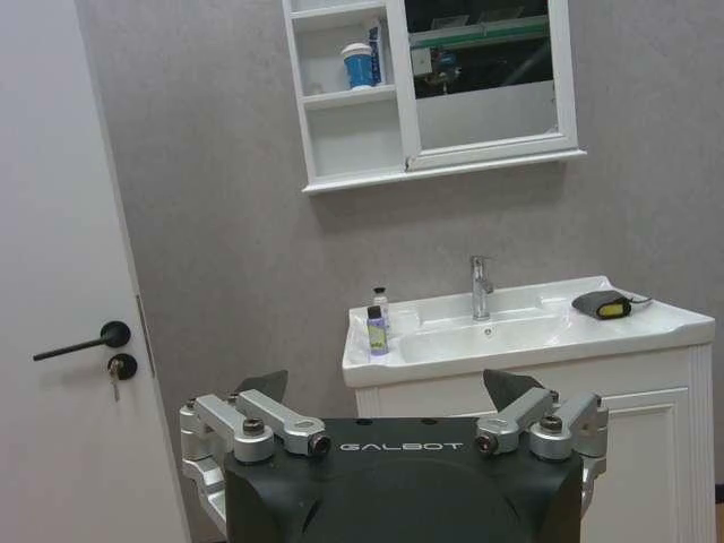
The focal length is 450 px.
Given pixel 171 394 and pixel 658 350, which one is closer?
pixel 658 350

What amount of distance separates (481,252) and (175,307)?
0.964 metres

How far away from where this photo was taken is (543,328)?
1.208 m

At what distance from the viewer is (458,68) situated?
122.0cm

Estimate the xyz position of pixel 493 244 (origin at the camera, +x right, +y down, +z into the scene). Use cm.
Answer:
(39.7, -9.9, 136.1)

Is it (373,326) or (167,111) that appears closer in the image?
(373,326)

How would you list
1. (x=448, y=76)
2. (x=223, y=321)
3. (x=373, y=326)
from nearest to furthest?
(x=373, y=326) → (x=448, y=76) → (x=223, y=321)

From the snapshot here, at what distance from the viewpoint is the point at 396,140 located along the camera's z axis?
1.304 metres

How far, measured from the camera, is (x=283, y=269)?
1377 millimetres

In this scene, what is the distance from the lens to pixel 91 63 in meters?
0.765

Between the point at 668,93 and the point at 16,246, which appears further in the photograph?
the point at 668,93

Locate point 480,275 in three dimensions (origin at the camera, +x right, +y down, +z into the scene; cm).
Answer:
(33.7, -0.6, 129.2)

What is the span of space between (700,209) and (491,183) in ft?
2.112

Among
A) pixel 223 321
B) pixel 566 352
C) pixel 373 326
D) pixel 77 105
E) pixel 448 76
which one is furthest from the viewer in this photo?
pixel 223 321

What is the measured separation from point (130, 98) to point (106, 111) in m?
0.076

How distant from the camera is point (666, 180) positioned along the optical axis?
52.23 inches

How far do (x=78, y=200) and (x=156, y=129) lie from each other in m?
0.620

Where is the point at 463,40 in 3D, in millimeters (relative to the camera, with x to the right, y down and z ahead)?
(271, -647, 1207)

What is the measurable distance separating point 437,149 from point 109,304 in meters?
0.890

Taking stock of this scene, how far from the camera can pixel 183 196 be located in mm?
1344

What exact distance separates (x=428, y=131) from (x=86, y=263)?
2.957ft

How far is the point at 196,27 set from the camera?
1271 mm

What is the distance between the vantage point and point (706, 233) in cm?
134.9
